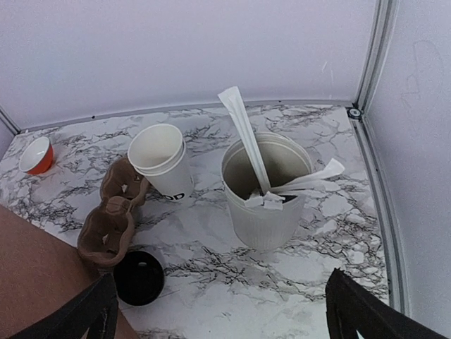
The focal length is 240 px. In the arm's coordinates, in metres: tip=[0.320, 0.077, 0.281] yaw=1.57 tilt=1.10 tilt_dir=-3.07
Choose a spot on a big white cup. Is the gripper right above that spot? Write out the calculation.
Big white cup: at (263, 229)
Where the gripper would land: (248, 314)
Gap right in the picture ≈ 0.028 m
Gap up in the picture ≈ 0.097 m
Picture right, in the arm's axes = (cos(yaw), sin(yaw)) = (cos(1.57), sin(1.57)) = (0.001, 1.000)
Picture up, in the arm's axes = (-sin(yaw), cos(yaw)) = (-1.000, 0.001)
Move = gap right × picture right + gap up × picture up = 0.028 × (0.001, 1.000) + 0.097 × (-1.000, 0.001) = (-0.097, 0.028) m
Target = tip + move = (0.320, 0.077) + (-0.097, 0.028) = (0.223, 0.105) m
Distance to move = √((-0.097)² + 0.028²) = 0.101 m
Lined up (within 0.02 m)? 0.101 ≥ 0.02, so no
